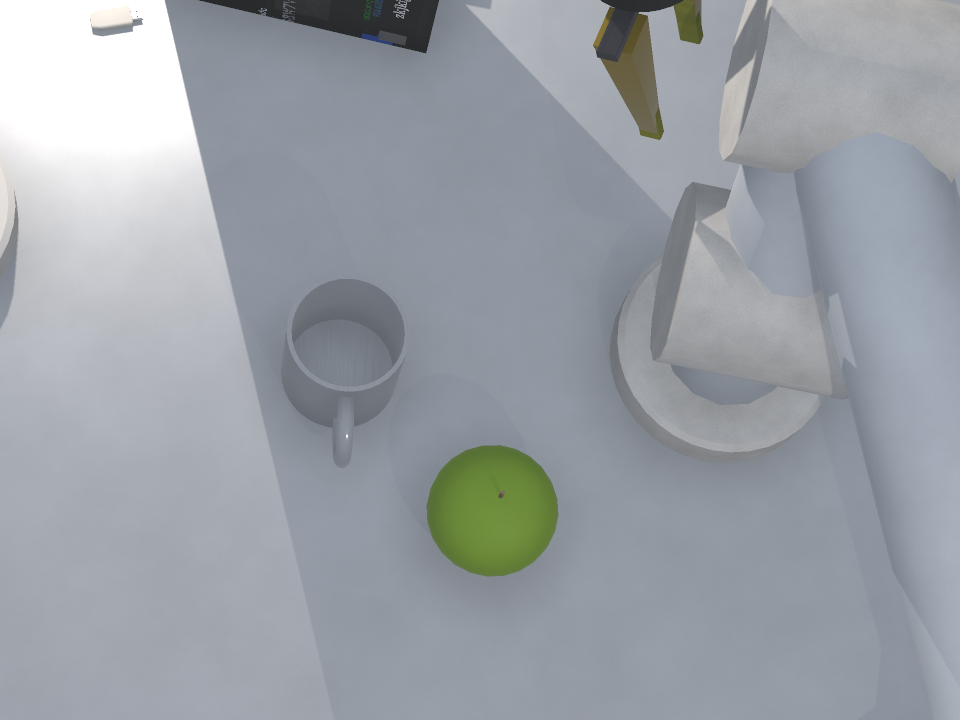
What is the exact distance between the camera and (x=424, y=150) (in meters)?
1.45

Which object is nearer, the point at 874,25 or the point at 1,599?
the point at 874,25

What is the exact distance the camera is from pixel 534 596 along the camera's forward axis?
53.87 inches

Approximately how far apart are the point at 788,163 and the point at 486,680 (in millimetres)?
388

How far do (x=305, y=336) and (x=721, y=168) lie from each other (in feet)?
1.01

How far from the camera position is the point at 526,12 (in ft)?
4.88

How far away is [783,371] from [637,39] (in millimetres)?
248

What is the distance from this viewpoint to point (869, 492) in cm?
141.7

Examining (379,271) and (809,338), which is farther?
(379,271)

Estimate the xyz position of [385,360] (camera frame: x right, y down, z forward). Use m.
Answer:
(-0.061, 0.000, 1.397)

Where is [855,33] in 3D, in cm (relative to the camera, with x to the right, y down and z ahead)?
(19.7, -17.1, 114.1)

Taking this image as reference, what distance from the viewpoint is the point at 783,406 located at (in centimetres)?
138.9

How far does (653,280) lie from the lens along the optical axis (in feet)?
4.60

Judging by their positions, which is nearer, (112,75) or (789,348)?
(789,348)

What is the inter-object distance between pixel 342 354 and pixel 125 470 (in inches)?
6.14

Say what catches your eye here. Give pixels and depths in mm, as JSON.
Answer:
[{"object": "plug", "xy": [114, 18], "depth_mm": 1440}]

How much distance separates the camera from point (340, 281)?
1329 mm

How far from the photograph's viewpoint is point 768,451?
1.41 meters
